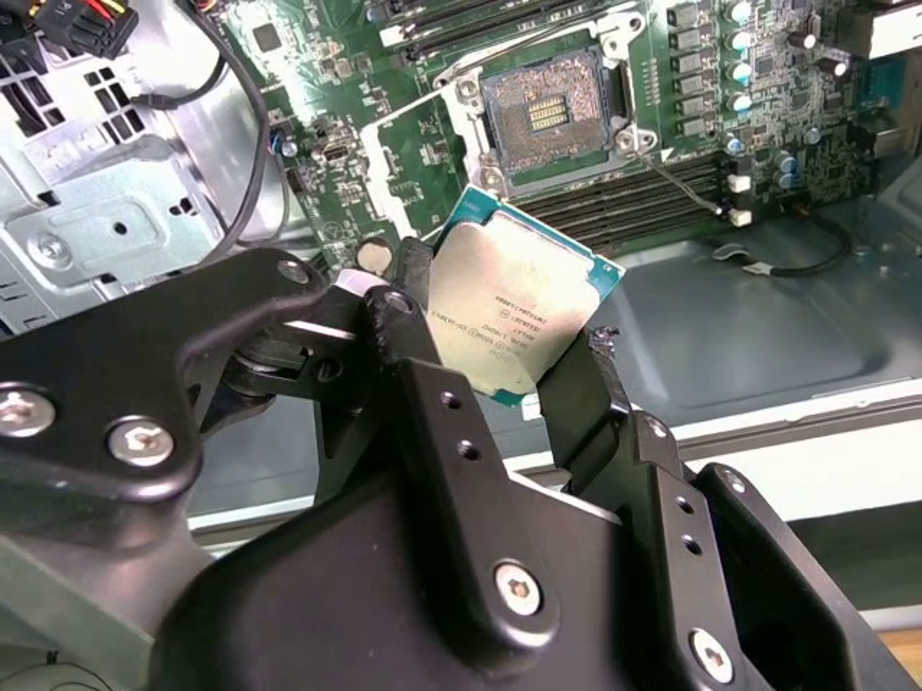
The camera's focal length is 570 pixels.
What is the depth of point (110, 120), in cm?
27.5
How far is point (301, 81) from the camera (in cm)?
28.2
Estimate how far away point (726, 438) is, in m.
0.212
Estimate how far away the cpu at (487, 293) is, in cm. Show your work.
True size ≈ 4.1 cm
Edges: (432, 262), (572, 342)
Apparent size = √((572 − 432)² + (342 − 262)²) = 161 px
Depth = focal length × true size / apparent size = 570 × 4.1 / 161 = 14.5 cm
